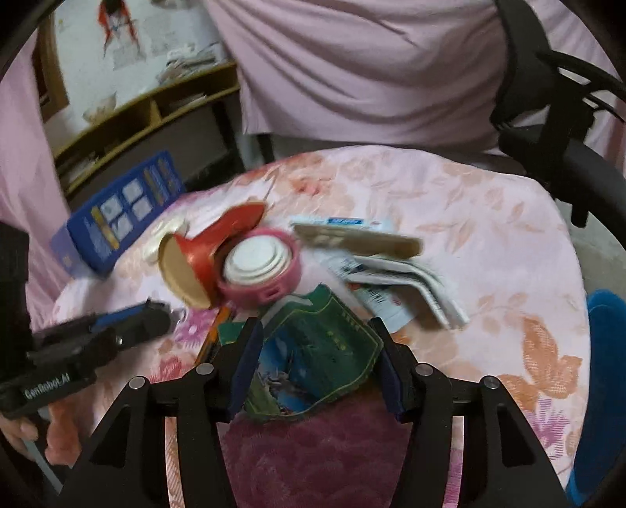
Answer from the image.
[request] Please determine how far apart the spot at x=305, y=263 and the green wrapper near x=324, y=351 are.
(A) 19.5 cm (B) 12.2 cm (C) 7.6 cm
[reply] (C) 7.6 cm
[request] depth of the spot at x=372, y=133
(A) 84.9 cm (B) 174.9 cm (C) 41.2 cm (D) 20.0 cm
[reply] (A) 84.9 cm
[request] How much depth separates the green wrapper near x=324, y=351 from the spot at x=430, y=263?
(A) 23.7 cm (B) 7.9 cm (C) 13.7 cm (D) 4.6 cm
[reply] (D) 4.6 cm
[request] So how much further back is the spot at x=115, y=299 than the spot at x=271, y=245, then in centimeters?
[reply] 2.7 cm
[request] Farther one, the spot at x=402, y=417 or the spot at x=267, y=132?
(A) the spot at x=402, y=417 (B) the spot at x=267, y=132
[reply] (B) the spot at x=267, y=132
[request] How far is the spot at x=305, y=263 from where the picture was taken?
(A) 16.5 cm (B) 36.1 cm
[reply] (A) 16.5 cm
